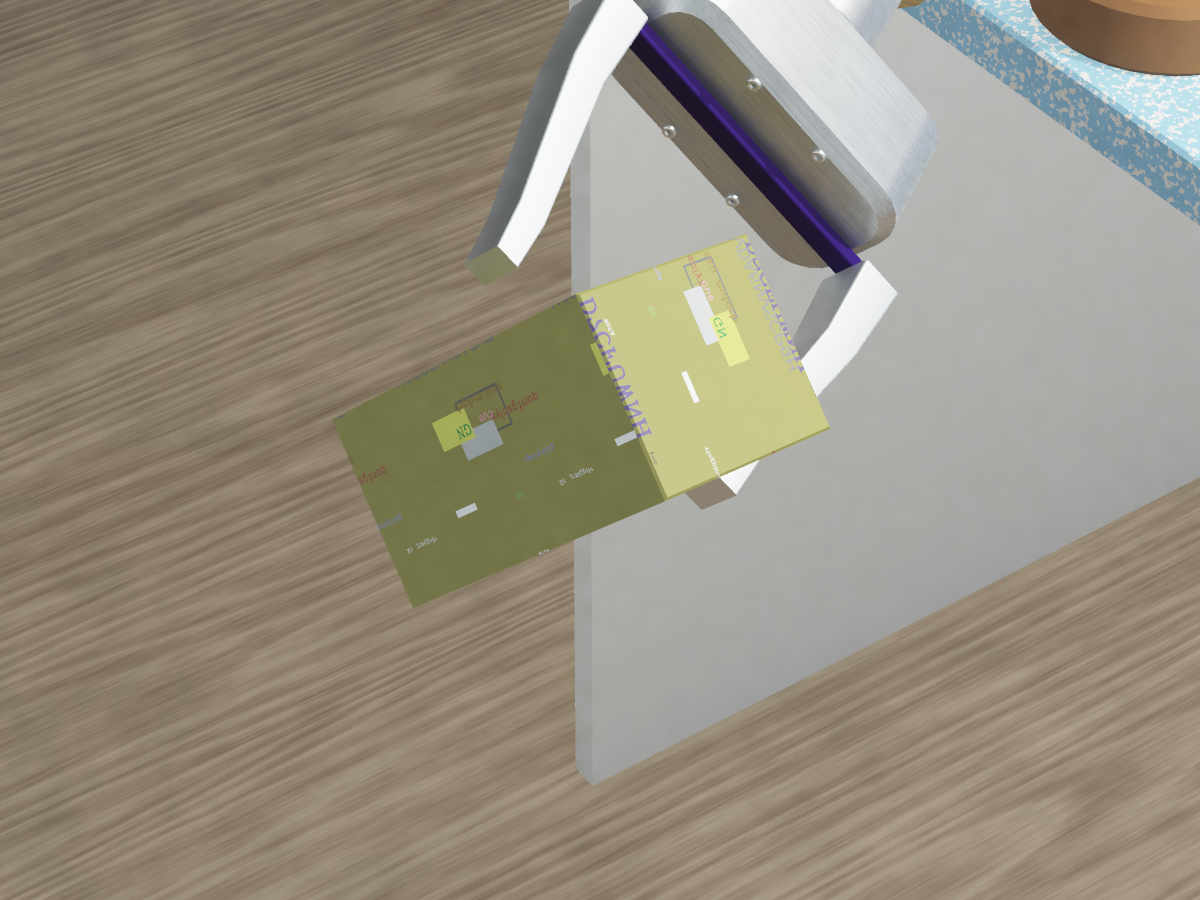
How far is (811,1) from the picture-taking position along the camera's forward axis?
103.4 cm

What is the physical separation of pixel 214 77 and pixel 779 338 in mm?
1790

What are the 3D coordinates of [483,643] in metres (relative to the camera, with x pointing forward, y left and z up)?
(2.118, 0.082, -0.136)

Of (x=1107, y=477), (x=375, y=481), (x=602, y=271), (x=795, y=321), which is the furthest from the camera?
(x=1107, y=477)

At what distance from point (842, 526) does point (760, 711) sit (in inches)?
5.84

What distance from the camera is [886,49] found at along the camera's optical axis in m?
1.769

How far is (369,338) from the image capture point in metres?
2.373

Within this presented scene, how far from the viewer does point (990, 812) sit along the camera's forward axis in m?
1.999

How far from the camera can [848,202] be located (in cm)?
103.3

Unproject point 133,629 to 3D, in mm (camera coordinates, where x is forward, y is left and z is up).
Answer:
(2129, 330, -127)

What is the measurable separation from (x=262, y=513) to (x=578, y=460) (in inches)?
53.23

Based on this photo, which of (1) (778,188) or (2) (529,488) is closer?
(2) (529,488)

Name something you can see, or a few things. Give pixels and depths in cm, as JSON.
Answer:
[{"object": "box", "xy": [580, 418], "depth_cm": 88.5}]

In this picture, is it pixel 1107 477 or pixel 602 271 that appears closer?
pixel 602 271

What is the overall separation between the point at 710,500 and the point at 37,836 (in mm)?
1113

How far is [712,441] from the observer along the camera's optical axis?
0.890 m

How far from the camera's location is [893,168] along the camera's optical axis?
40.79 inches

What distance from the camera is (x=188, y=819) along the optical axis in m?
1.995
